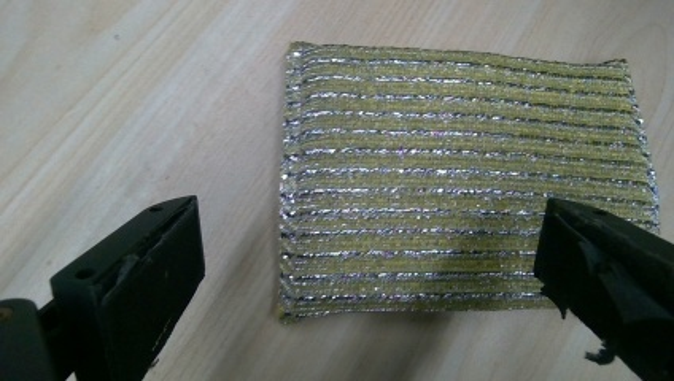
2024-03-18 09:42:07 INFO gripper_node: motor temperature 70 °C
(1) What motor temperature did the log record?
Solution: 70 °C
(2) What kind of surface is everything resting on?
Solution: A pale wood-grain surface
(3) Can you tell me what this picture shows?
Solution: A yellowish-green scouring pad with shiny silver stripes lies on a surface, with black gripper fingers reaching in from either side.
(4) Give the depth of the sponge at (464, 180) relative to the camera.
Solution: It's about 12.2 cm away.
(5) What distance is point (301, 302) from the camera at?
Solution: The camera is 10.9 cm from point (301, 302).
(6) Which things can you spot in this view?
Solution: A striped scouring pad and two black gripper fingers
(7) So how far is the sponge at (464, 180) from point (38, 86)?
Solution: I'd say 15.2 cm.
